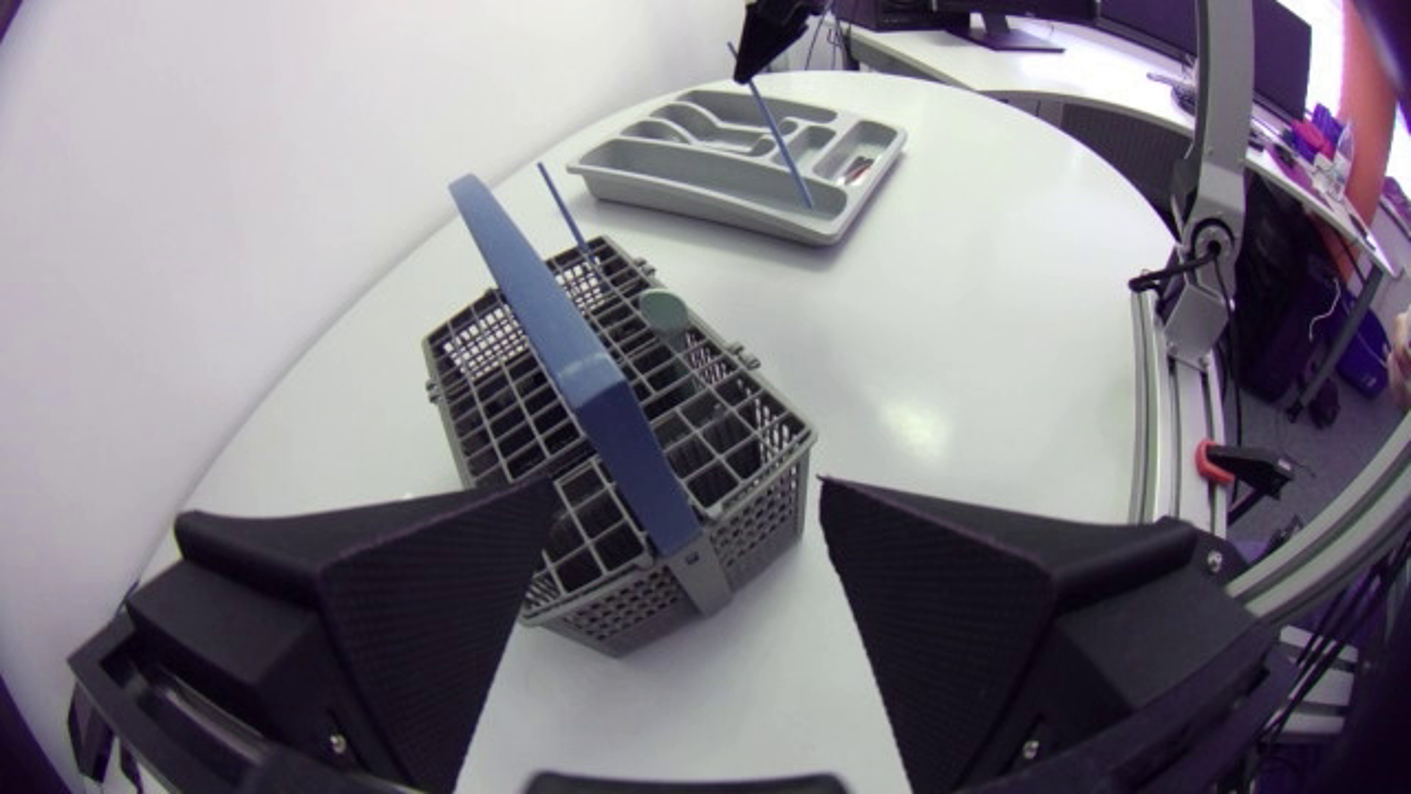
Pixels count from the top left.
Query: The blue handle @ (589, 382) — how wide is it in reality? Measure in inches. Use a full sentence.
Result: The estimated width of the blue handle @ (589, 382) is 0.6 inches.
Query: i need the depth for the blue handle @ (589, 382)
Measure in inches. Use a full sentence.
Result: In this image, the depth of the blue handle @ (589, 382) is roughly 5.0 inches.
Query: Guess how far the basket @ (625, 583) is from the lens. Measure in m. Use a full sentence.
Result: The distance between the lens and the basket @ (625, 583) is 0.191 meters.
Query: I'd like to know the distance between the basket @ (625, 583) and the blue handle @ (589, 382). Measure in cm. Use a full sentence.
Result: The direct distance between the basket @ (625, 583) and the blue handle @ (589, 382) works out to 10.7 centimeters.
